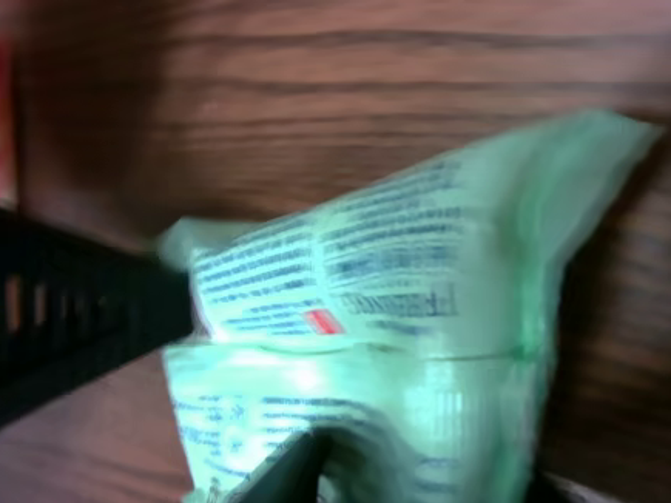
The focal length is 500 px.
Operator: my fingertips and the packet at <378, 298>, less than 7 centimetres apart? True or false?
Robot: True
